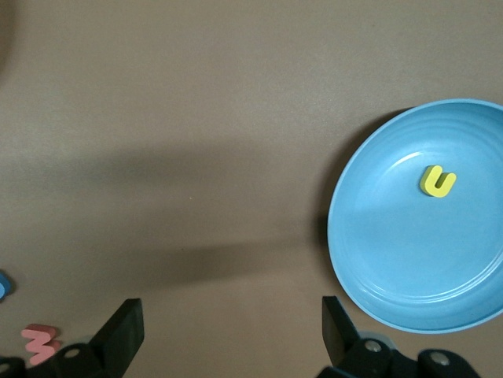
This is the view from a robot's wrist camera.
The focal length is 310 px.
How far does the hand need to go straight ahead to be even with the blue plate located at (416, 256), in metres?
0.105
Horizontally speaking, is the blue plate located at (416, 256) right of the tool tip? Reply YES or NO.
YES.
